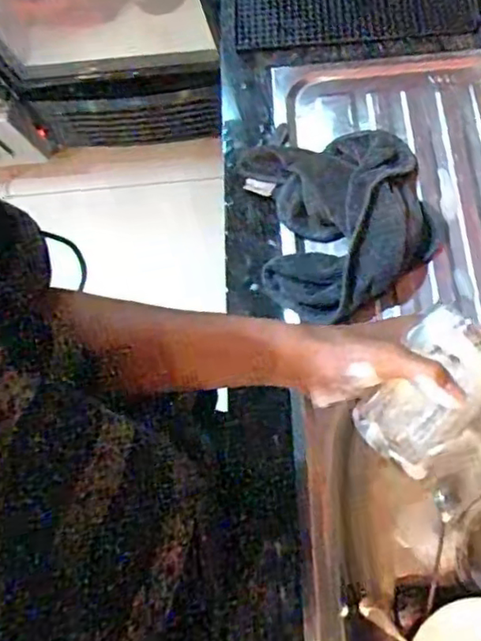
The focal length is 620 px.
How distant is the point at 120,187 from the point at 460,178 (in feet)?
3.949

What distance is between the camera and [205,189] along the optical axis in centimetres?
166.4

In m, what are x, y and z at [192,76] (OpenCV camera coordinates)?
(-0.112, -0.564, 1.364)

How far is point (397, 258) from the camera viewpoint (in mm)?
590

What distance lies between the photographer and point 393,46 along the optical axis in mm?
667

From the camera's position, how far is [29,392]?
472mm

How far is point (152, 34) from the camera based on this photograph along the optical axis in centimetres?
131.9

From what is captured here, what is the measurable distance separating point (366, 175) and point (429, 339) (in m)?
0.203

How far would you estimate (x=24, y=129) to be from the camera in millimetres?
1502

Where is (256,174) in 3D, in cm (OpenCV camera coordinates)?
(1.8, -15.9, 64.5)

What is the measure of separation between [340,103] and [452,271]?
0.747ft

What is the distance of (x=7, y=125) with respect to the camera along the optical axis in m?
1.488

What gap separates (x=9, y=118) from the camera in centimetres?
146.2

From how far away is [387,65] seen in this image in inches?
25.83

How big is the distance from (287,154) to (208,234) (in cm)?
113.7

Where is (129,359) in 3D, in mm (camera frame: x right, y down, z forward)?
(-73, 20, 469)

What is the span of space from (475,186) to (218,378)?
362mm

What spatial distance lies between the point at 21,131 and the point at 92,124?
157 mm
